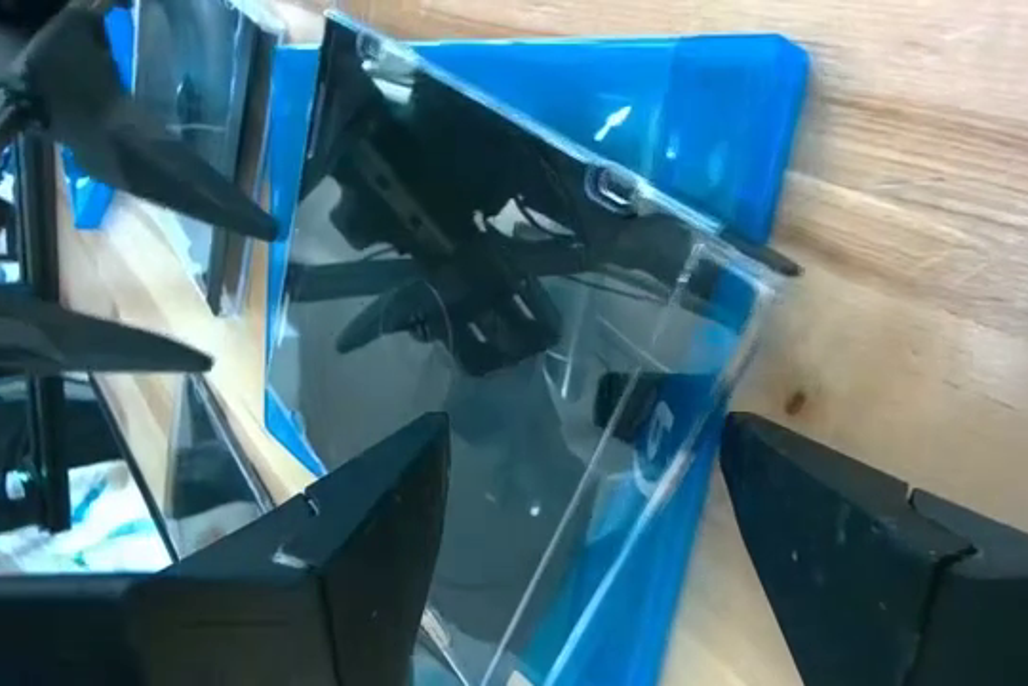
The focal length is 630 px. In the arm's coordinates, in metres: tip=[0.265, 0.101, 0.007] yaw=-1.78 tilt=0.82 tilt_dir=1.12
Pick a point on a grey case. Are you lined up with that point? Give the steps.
Grey case: at (490, 382)
Going straight down, the gripper lands at: (641, 436)
Error right in the picture ≈ -0.038 m
Error up in the picture ≈ 0.004 m
Picture right, in the arm's axes = (cos(yaw), sin(yaw)) = (cos(-1.78), sin(-1.78)) = (-0.208, -0.978)
Picture up, in the arm's axes = (-sin(yaw), cos(yaw)) = (0.978, -0.208)
Move = error right × picture right + error up × picture up = -0.038 × (-0.208, -0.978) + 0.004 × (0.978, -0.208) = (0.012, 0.036) m
Target = tip + move = (0.265, 0.101) + (0.012, 0.036) = (0.277, 0.137) m
Distance to move = √(0.012² + 0.036²) = 0.038 m
Lined up (within 0.02 m)? 0.038 ≥ 0.02, so no
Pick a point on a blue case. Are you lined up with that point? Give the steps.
Blue case: at (737, 115)
Going straight down, the gripper lands at: (641, 436)
Error right in the picture ≈ 0.013 m
Error up in the picture ≈ 0.057 m
Picture right, in the arm's axes = (cos(yaw), sin(yaw)) = (cos(-1.78), sin(-1.78)) = (-0.208, -0.978)
Picture up, in the arm's axes = (-sin(yaw), cos(yaw)) = (0.978, -0.208)
Move = error right × picture right + error up × picture up = 0.013 × (-0.208, -0.978) + 0.057 × (0.978, -0.208) = (0.053, -0.025) m
Target = tip + move = (0.265, 0.101) + (0.053, -0.025) = (0.318, 0.076) m
Distance to move = √(0.053² + (-0.025)²) = 0.059 m
Lined up (within 0.02 m)? 0.059 ≥ 0.02, so no
